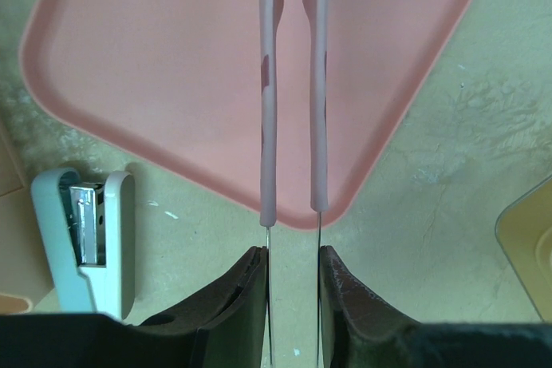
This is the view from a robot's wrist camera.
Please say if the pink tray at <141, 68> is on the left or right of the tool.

Left

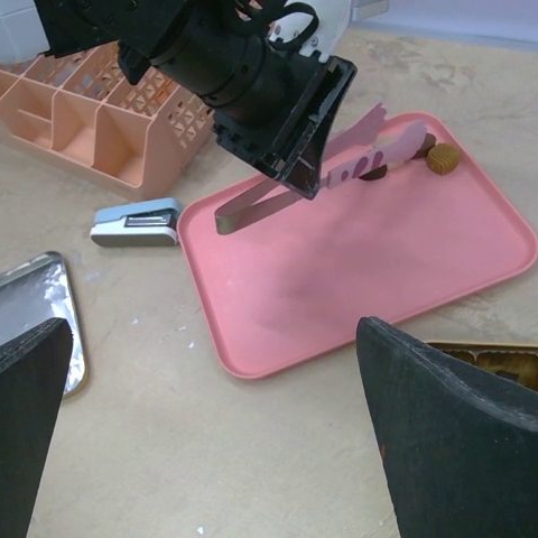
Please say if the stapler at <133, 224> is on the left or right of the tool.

Left

